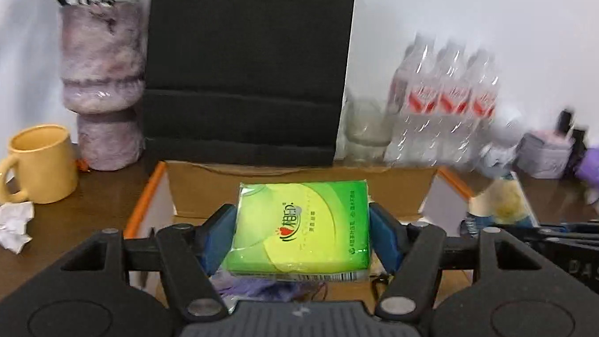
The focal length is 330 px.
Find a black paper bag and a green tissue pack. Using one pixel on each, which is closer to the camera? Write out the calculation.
Black paper bag: at (251, 49), depth ≈ 39.4 cm
Green tissue pack: at (302, 229), depth ≈ 12.8 cm
Depths: 12.8 < 39.4
Closer to the camera: green tissue pack
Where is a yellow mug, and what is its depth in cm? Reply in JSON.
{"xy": [36, 165], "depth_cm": 30.8}
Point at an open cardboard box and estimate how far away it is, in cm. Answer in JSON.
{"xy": [274, 174], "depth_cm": 36.2}
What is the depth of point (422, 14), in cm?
51.0
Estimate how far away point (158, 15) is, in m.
0.365
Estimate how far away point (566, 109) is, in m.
0.605
